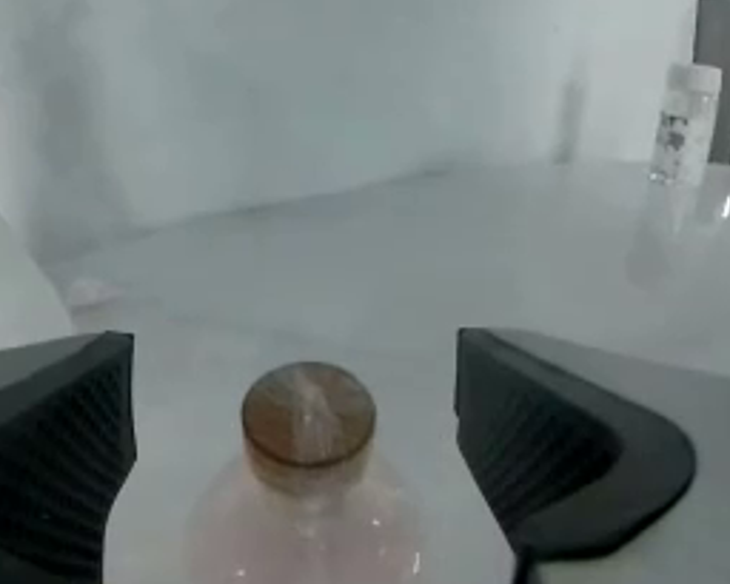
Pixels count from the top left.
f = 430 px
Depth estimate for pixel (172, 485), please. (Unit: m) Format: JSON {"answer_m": 0.192}
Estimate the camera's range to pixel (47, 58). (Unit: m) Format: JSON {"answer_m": 0.241}
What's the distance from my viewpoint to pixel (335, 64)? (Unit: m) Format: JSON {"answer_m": 0.373}
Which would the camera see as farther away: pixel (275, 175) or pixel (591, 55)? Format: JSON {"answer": "pixel (591, 55)"}
